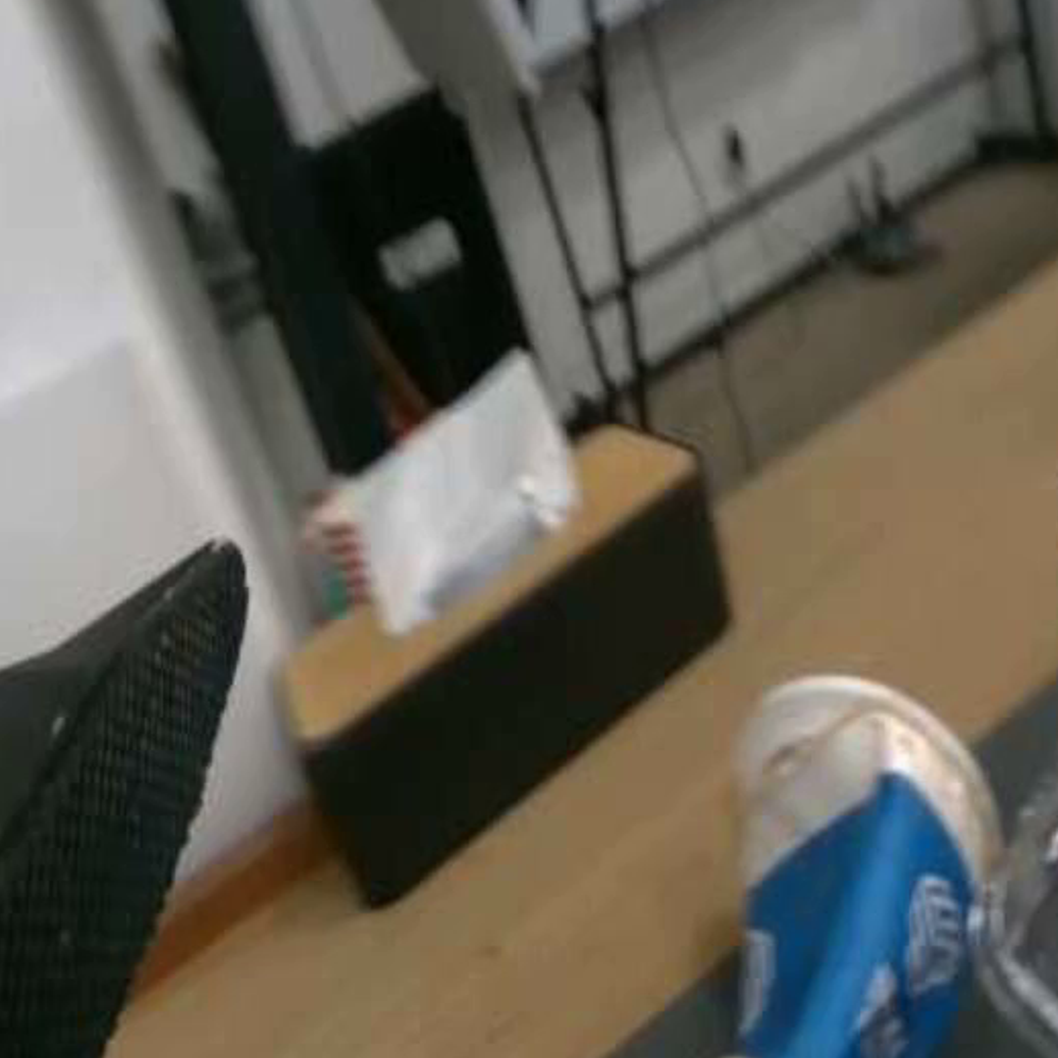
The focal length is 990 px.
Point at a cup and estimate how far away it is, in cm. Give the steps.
Position in the image: (853, 930)
Endpoints: (742, 912), (973, 951)
Apparent span = sqrt((973 - 742)^2 + (951 - 912)^2) = 234 px
Physical span: about 7.4 cm
Depth = focal length * physical span / apparent span = 990 * 7.4 / 234 = 31.3 cm
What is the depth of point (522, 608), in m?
0.49
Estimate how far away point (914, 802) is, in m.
0.31
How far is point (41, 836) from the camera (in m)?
0.08
